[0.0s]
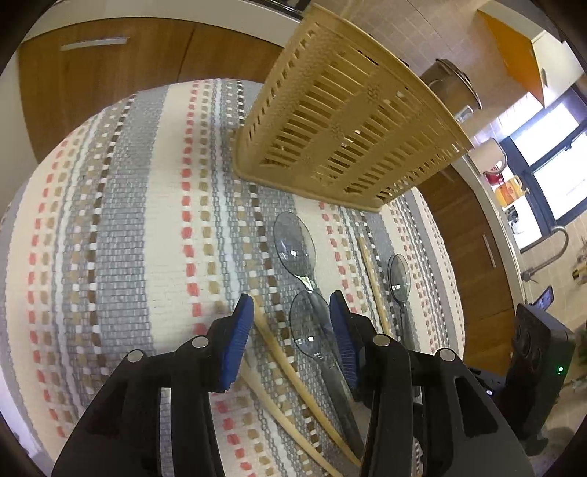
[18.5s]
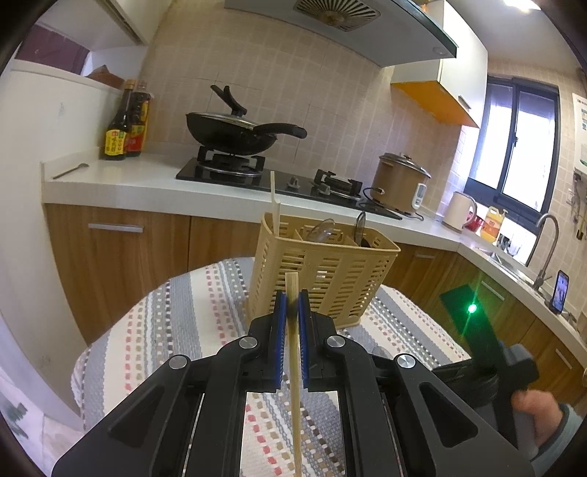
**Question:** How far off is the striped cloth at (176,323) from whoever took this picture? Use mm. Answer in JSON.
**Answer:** {"result_mm": 255}

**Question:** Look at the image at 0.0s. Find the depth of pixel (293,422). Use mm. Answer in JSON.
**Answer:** {"result_mm": 123}

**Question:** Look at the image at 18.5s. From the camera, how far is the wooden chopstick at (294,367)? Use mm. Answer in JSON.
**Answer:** {"result_mm": 116}

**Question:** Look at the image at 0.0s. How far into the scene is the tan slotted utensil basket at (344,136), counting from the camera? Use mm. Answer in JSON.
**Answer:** {"result_mm": 146}

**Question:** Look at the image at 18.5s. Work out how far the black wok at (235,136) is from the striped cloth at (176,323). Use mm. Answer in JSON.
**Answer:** {"result_mm": 499}

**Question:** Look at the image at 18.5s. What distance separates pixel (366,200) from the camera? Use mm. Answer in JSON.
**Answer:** {"result_mm": 858}

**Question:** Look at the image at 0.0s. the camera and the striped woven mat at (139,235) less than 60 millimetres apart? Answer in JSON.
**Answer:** {"result": false}

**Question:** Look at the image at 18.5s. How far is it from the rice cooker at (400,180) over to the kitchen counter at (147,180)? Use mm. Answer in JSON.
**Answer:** {"result_mm": 953}

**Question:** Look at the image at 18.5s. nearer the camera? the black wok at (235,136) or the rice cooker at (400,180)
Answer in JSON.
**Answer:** {"result": "black wok"}

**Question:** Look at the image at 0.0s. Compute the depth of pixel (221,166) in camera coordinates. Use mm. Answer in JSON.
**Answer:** {"result_mm": 177}

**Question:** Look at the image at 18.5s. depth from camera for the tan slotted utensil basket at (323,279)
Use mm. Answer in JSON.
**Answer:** {"result_mm": 265}

